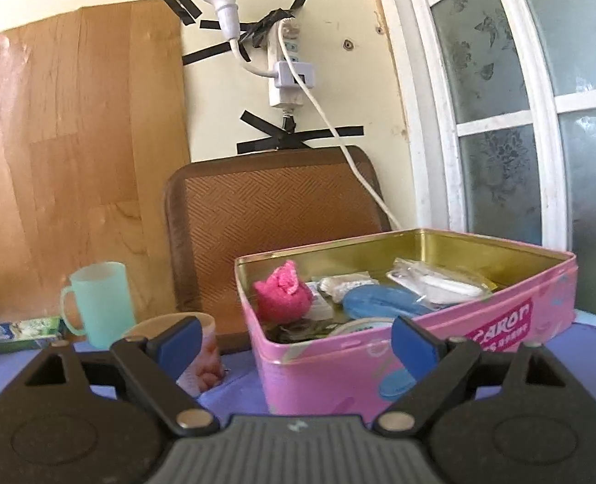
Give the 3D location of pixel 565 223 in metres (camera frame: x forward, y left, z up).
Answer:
(0.344, -0.348, 0.024)

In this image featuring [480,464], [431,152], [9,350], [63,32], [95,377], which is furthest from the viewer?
[431,152]

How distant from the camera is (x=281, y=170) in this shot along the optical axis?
20.29 inches

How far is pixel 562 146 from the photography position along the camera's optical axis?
0.336 metres

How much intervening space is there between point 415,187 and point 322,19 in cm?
37.2

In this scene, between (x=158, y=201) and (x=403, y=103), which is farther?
(x=403, y=103)

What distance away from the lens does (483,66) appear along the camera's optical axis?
46.0 cm

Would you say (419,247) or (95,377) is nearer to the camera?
(95,377)

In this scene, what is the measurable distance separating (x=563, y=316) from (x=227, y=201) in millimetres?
444

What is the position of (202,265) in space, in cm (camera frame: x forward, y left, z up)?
(47.8, 13.7, -3.4)

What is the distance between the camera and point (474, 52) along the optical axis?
464 mm

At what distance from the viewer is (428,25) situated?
53.2 centimetres

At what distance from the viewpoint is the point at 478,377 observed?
0.080 m

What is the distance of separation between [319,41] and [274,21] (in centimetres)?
11.0

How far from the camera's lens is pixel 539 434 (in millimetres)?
44

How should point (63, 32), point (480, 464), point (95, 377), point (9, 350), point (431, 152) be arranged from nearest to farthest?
point (480, 464) → point (95, 377) → point (9, 350) → point (63, 32) → point (431, 152)

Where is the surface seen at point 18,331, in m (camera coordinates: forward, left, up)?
(0.360, 0.405, -0.131)

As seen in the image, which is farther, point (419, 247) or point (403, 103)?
point (403, 103)

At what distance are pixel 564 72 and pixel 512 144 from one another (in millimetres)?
164

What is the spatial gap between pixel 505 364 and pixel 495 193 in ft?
1.719

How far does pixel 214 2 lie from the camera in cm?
39.9

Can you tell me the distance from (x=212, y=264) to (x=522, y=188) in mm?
489

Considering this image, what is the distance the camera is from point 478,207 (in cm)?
55.3
